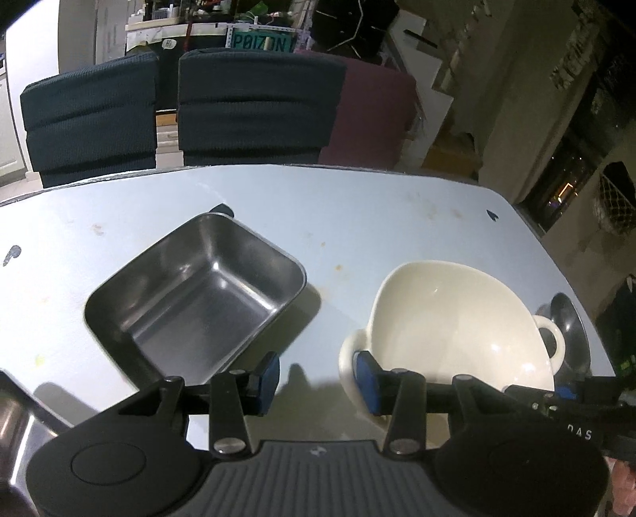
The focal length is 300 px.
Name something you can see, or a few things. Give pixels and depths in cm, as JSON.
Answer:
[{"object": "square steel tray", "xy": [199, 294], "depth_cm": 22.3}]

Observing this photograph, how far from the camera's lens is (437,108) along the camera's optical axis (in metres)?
1.752

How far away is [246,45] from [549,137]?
7.288ft

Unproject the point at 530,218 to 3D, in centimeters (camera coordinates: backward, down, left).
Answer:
(-201.0, -62.3, -181.5)

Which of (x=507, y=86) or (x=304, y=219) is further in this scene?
(x=507, y=86)

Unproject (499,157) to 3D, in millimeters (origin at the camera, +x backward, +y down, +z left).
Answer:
(-2071, -1187, -1611)

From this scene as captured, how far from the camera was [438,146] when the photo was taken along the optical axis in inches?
84.10

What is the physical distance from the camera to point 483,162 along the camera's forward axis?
2262 millimetres

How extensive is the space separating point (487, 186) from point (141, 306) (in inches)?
112.33

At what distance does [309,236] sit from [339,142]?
1.563 meters

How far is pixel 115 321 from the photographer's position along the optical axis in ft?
0.563

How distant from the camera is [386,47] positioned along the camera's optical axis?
1.294 metres

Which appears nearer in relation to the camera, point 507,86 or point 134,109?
point 134,109

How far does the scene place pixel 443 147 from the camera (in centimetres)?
215.3

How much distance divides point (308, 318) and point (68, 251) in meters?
0.244

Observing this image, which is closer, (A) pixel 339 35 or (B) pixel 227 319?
(B) pixel 227 319

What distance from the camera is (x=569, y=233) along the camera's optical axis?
5.142ft

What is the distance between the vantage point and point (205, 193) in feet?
0.973
